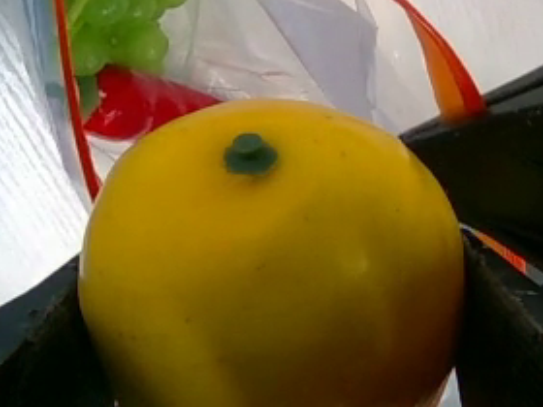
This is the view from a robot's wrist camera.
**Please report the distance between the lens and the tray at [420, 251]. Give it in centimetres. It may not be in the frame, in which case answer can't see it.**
can't see it

**Is a round fruit in the frame? (Y/N)**
Y

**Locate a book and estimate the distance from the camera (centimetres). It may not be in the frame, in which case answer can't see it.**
can't see it

